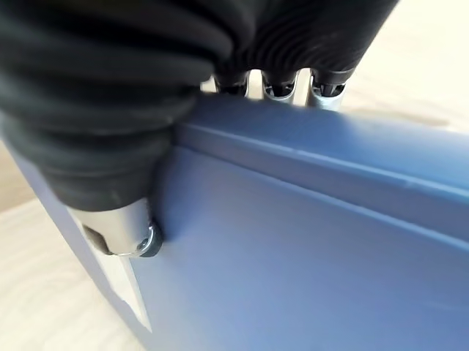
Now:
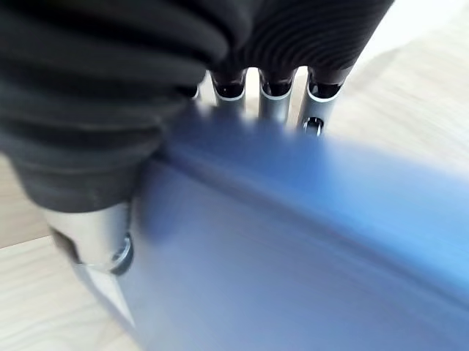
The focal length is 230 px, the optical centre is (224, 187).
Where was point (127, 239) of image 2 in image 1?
on the gripper
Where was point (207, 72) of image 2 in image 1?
on the gripper
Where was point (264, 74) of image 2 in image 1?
on the gripper
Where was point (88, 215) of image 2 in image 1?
moved
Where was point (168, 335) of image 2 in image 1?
hidden
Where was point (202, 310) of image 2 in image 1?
hidden
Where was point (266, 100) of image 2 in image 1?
on the gripper
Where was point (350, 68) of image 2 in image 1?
on the gripper
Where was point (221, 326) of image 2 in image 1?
hidden
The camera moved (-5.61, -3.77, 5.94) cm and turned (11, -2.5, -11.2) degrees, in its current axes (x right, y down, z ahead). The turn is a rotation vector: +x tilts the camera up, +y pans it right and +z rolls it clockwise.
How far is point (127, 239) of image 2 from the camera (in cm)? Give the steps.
Match in image 1: it moves with the camera, so can't triangulate
Depth: about 10.8 cm
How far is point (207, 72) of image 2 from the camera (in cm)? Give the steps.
Match in image 1: it moves with the camera, so can't triangulate
Depth: about 6.5 cm
